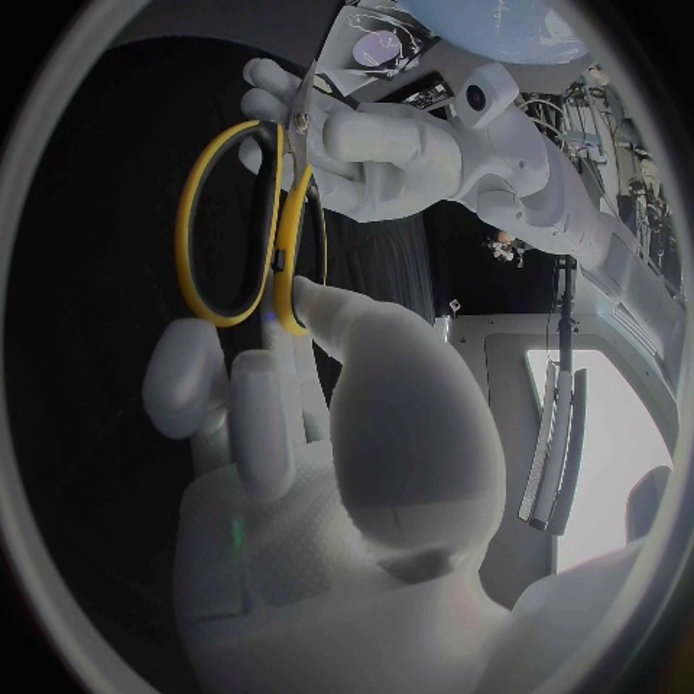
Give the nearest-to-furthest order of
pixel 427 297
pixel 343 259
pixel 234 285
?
pixel 234 285, pixel 343 259, pixel 427 297

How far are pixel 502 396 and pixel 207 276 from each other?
2.228 meters

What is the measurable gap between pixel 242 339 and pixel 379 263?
3.015 ft

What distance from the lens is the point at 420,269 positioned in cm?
204.3

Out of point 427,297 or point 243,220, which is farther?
point 427,297

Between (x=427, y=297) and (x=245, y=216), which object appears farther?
(x=427, y=297)

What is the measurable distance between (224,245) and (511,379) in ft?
7.845

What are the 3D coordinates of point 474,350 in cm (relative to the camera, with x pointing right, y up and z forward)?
(162.4, -4.2, 207.4)

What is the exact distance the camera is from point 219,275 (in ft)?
1.299

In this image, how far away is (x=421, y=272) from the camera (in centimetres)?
210.8

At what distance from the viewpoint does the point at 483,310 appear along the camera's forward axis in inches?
96.83

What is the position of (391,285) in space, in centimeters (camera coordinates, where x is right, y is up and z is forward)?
(33.5, 33.6, 129.8)

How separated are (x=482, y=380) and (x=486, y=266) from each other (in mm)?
1379

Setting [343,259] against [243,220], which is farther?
[343,259]

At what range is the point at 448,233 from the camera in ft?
7.545

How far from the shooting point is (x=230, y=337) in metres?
0.426

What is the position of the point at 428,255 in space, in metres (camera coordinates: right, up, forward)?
(1.248, 1.057, 2.553)

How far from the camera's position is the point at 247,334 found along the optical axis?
1.528 ft

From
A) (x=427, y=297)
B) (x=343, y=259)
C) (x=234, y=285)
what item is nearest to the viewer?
(x=234, y=285)

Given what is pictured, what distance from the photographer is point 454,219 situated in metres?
2.159

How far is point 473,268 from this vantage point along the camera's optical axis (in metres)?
2.319

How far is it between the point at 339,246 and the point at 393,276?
2.215 ft

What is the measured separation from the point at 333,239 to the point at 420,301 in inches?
61.22
